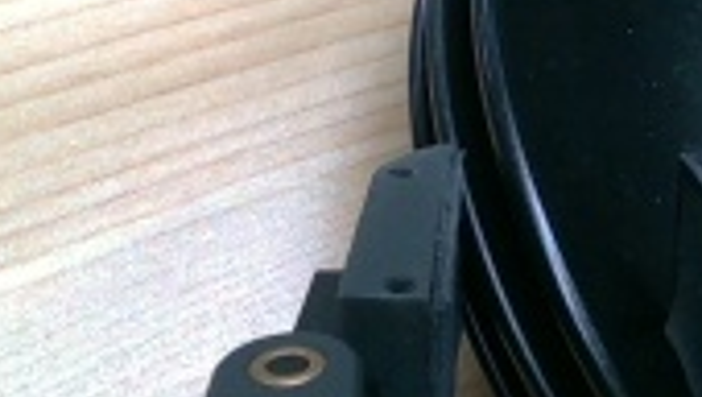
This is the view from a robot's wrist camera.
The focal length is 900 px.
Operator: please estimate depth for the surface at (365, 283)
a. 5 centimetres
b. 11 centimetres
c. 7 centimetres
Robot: c
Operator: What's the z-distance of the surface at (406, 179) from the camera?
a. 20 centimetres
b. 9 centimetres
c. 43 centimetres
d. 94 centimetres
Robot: b
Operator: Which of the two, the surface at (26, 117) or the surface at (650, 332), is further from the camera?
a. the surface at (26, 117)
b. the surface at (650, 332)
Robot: a
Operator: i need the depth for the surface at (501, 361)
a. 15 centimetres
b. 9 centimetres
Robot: b
